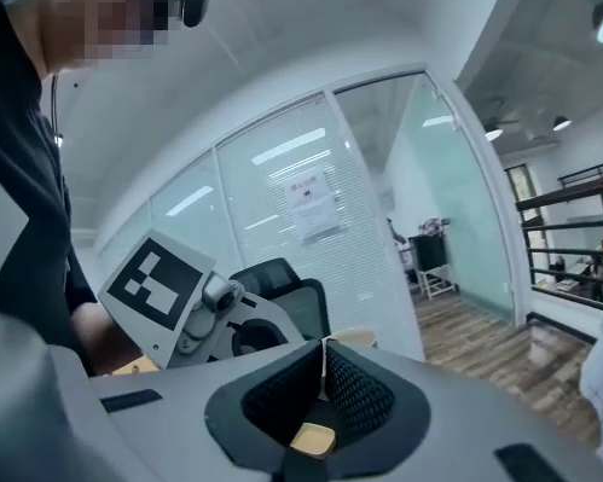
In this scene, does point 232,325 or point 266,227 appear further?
point 266,227

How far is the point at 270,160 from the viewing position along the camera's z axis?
1.390 meters

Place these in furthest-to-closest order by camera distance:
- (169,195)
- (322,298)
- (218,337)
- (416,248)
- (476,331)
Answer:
(416,248) → (169,195) → (476,331) → (322,298) → (218,337)

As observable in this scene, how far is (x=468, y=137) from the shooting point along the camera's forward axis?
3.160ft

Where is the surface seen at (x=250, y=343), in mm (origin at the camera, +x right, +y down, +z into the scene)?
(-53, 102, 167)

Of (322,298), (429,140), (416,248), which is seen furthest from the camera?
(416,248)

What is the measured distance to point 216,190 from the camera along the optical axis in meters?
1.525

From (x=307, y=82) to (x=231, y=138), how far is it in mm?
810

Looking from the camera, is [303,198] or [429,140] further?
[429,140]

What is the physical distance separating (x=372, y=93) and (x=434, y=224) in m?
1.758

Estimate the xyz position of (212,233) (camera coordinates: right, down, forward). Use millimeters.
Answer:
(-772, -67, 1525)

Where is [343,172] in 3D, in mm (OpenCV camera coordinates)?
(291, -492, 1232)

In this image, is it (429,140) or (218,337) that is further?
(429,140)

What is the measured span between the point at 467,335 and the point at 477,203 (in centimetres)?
116.8

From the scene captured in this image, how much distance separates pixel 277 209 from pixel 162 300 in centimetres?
128.3

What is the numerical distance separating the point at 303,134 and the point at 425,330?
7.138 feet

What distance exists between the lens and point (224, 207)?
4.903 feet

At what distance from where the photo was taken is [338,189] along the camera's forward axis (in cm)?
123.9

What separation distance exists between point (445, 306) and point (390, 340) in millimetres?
1301

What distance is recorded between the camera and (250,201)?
1.425 metres

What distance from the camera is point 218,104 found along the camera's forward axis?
5.060ft

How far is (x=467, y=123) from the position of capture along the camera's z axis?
3.088 ft

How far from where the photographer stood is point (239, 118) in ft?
4.826
